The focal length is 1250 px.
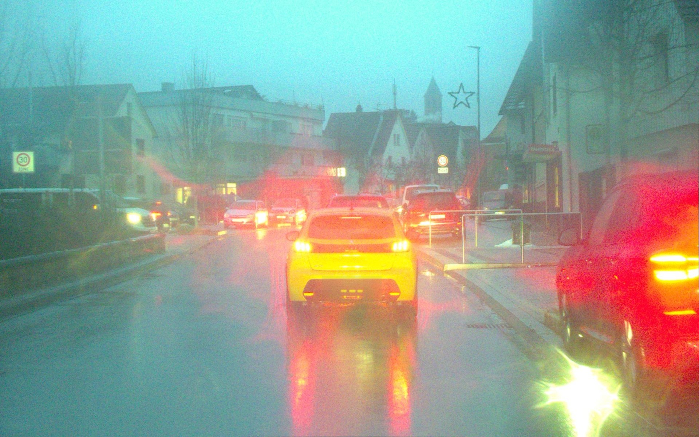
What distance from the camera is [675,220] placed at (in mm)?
8575

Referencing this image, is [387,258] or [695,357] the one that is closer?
[695,357]

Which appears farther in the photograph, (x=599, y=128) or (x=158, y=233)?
(x=158, y=233)

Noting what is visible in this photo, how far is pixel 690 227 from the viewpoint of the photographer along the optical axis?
844 centimetres

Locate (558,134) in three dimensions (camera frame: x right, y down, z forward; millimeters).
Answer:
(7694, -2873, 45385)

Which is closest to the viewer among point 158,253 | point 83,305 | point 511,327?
point 511,327

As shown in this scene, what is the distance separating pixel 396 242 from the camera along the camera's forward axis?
15593mm

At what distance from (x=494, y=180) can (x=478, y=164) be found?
1240 mm

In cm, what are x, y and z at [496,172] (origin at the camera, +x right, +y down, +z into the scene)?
(820, -229, 6865)

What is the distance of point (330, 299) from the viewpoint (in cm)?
1533

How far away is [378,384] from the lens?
15356mm

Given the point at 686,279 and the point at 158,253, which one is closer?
the point at 686,279

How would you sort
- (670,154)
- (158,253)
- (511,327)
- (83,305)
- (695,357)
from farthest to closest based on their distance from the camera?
1. (158,253)
2. (670,154)
3. (83,305)
4. (511,327)
5. (695,357)

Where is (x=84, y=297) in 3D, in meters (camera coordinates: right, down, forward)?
(-4.18, 1.32, 19.88)

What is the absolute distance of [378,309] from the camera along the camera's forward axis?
15.3 meters

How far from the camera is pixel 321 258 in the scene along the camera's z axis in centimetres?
1551

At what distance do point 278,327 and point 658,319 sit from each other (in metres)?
7.43

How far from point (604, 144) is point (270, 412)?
2549 cm

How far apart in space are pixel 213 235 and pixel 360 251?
38.8 metres

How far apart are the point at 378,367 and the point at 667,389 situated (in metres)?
6.65

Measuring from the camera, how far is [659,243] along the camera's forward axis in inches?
347

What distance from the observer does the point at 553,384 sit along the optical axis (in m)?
10.4

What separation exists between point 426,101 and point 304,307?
2127 inches
